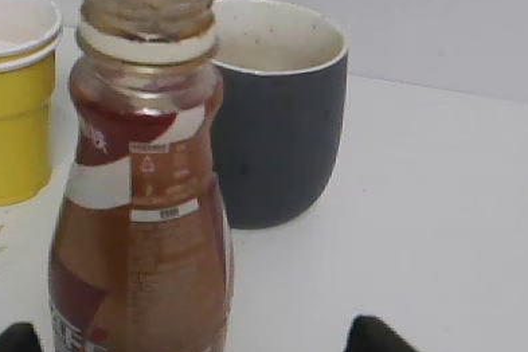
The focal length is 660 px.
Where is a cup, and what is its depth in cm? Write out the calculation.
Pixel: (284, 55)
Edge pixels: (277, 223), (281, 1)
Apparent size = sqrt((281 - 277)^2 + (223 - 1)^2) = 222 px
Real size ≈ 10.6 cm
Distance = focal length * real size / apparent size = 660 * 10.6 / 222 = 31.5 cm
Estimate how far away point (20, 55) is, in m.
0.27
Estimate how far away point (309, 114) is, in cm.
28.0
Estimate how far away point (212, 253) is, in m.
0.18
